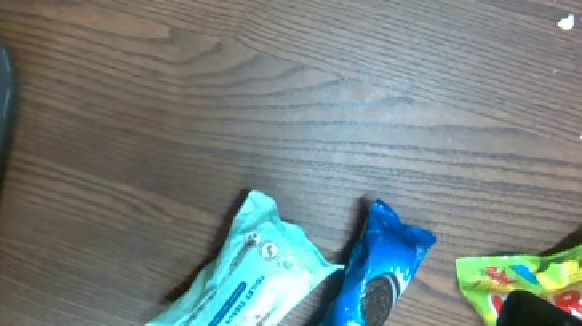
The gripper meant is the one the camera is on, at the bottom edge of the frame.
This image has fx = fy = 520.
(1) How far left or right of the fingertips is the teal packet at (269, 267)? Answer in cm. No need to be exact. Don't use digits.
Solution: Right four centimetres.
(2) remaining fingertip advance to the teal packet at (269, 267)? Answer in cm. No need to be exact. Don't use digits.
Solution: Twenty-one centimetres.
